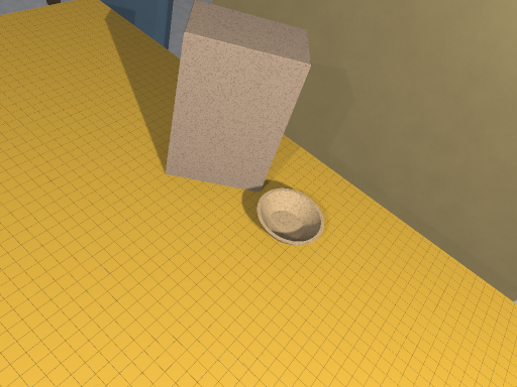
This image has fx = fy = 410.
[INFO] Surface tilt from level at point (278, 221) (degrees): 0
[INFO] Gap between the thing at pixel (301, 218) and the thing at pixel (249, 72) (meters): 0.019
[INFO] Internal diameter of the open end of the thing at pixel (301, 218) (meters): 0.077
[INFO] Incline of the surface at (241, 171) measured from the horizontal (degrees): 90
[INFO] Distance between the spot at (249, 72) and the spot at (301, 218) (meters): 0.202
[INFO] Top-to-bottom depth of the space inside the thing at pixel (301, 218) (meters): 0.022
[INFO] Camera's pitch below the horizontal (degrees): 47
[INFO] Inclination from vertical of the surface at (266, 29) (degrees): 90
